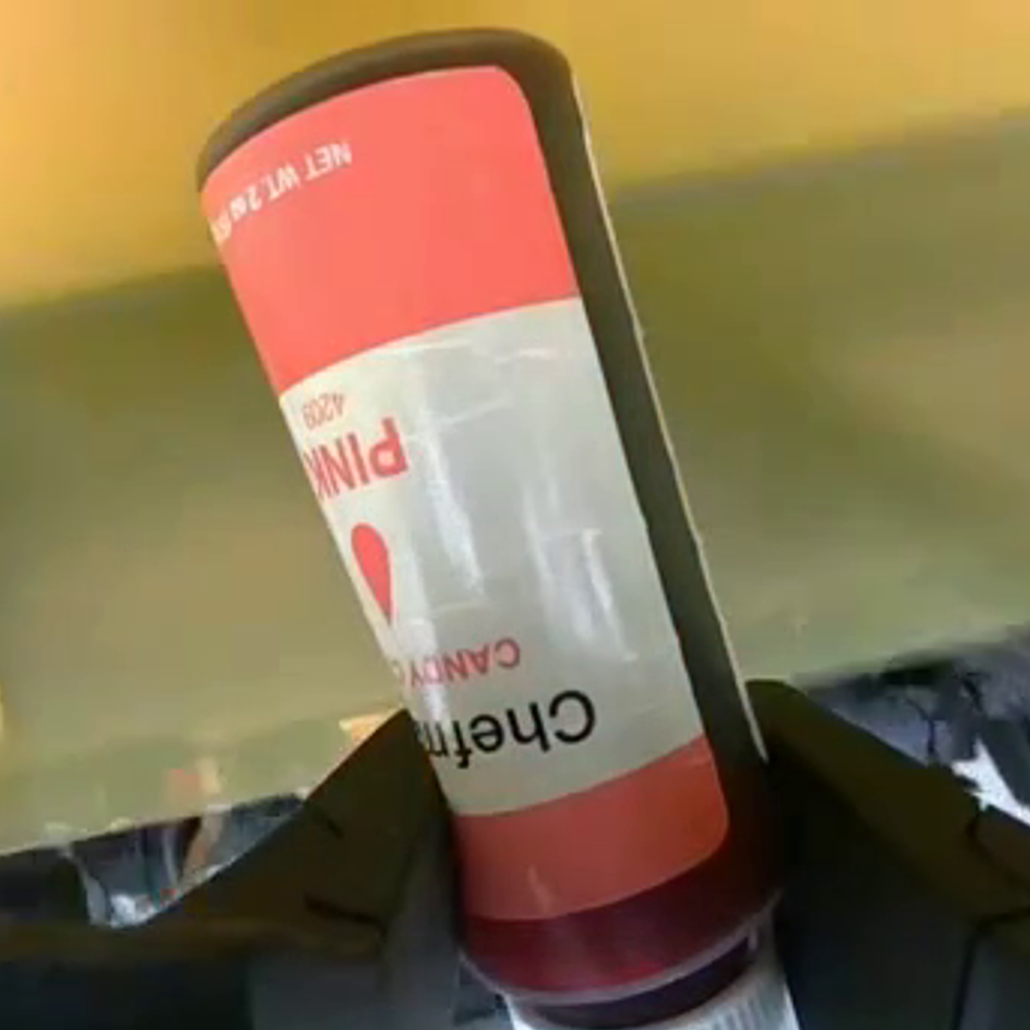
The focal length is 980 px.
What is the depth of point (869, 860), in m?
0.07
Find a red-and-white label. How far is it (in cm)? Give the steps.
Location: (472, 515)
Opposite edges: (343, 94), (613, 903)
Size in pixels = √((613 - 343)² + (903 - 94)²) = 853 px
Real size ≈ 6.2 cm
Depth = focal length × real size / size in pixels = 980 × 6.2 / 853 = 7.1 cm
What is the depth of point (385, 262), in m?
0.07
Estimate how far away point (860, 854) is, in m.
0.08
